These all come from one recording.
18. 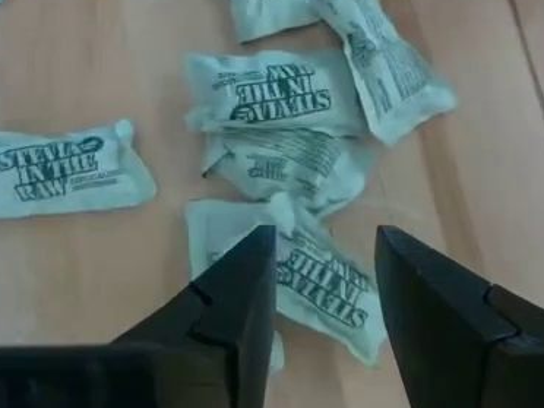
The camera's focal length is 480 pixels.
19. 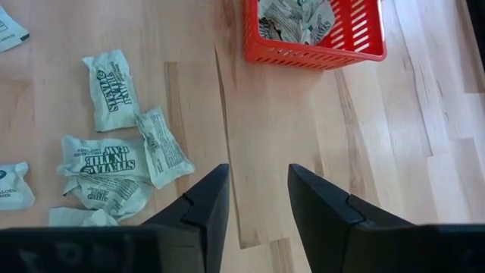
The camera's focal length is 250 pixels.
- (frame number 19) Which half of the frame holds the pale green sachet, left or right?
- Left.
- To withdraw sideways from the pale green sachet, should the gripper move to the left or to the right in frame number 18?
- Right.
